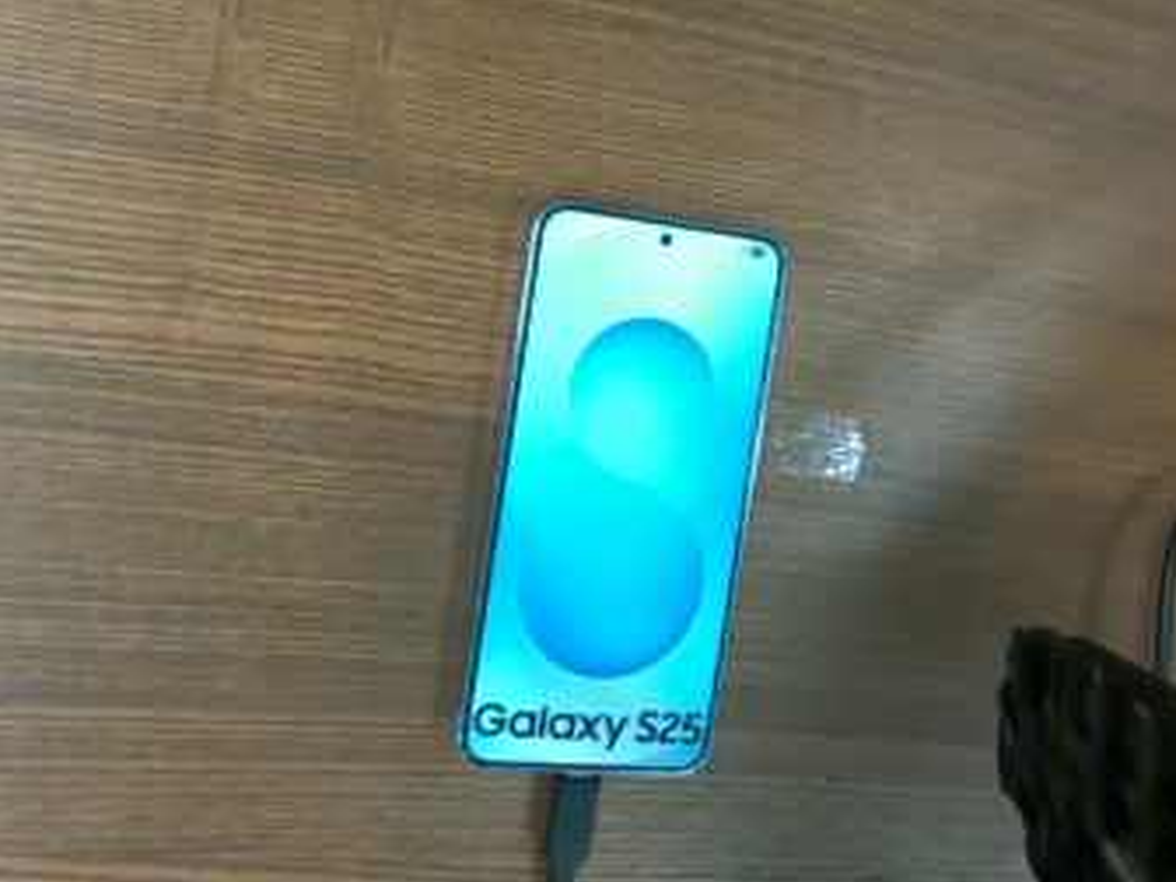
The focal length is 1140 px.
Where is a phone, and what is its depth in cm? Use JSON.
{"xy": [649, 295], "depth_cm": 29.4}
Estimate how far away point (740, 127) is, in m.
0.307
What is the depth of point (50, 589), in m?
0.267
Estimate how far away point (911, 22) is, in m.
0.319
